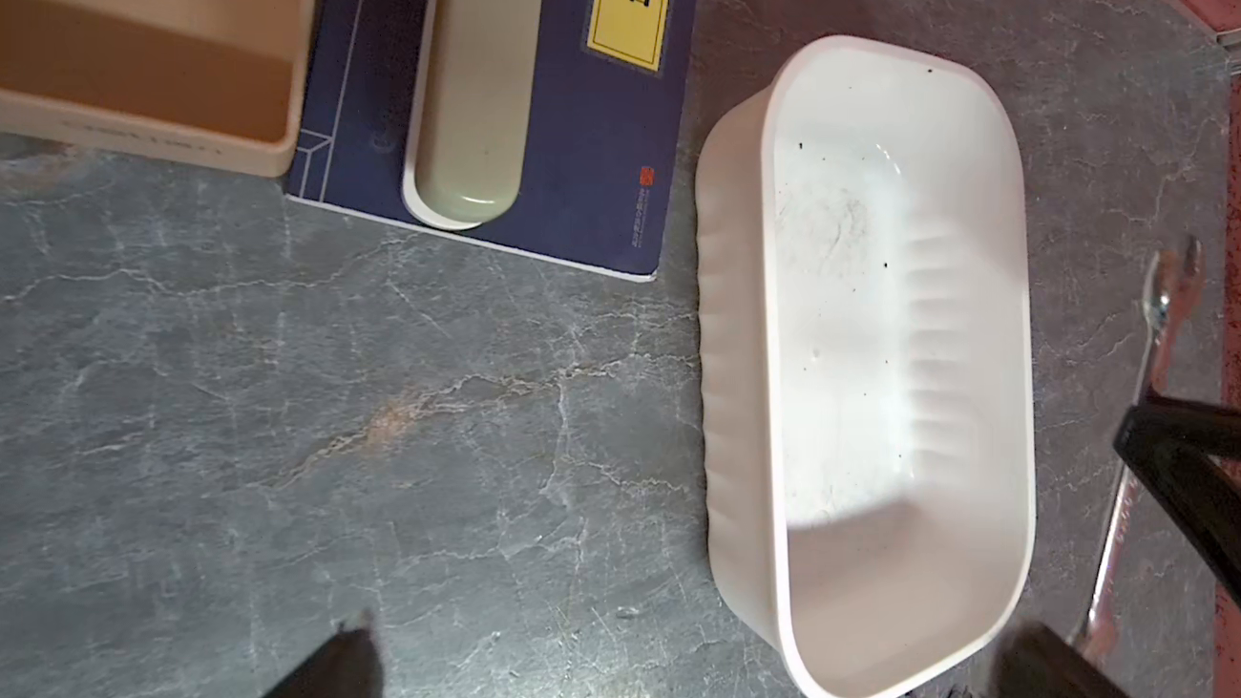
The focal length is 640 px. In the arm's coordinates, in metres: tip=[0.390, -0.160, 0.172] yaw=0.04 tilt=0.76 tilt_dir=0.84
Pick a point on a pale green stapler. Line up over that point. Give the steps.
Pale green stapler: at (474, 41)
Going straight down, the gripper lands at: (439, 466)
Offset right in the picture ≈ -0.004 m
Offset up in the picture ≈ 0.125 m
Picture right, in the arm's axes = (cos(yaw), sin(yaw)) = (cos(0.04), sin(0.04)) = (0.999, 0.040)
Picture up, in the arm's axes = (-sin(yaw), cos(yaw)) = (-0.040, 0.999)
Move = offset right × picture right + offset up × picture up = -0.004 × (0.999, 0.040) + 0.125 × (-0.040, 0.999) = (-0.009, 0.125) m
New position = tip + move = (0.390, -0.160) + (-0.009, 0.125) = (0.381, -0.035) m
Distance to move = √((-0.009)² + 0.125²) = 0.125 m
Lined up before moving (within 0.02 m)? 0.125 ≥ 0.02, so no
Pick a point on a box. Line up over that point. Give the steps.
Box: at (869, 370)
Going straight down, the gripper lands at: (439, 466)
Offset right in the picture ≈ 0.219 m
Offset up in the picture ≈ 0.024 m
Picture right, in the arm's axes = (cos(yaw), sin(yaw)) = (cos(0.04), sin(0.04)) = (0.999, 0.040)
Picture up, in the arm's axes = (-sin(yaw), cos(yaw)) = (-0.040, 0.999)
Move = offset right × picture right + offset up × picture up = 0.219 × (0.999, 0.040) + 0.024 × (-0.040, 0.999) = (0.218, 0.033) m
New position = tip + move = (0.390, -0.160) + (0.218, 0.033) = (0.608, -0.127) m
Distance to move = √(0.218² + 0.033²) = 0.220 m
Lined up before moving (within 0.02 m)? 0.220 ≥ 0.02, so no
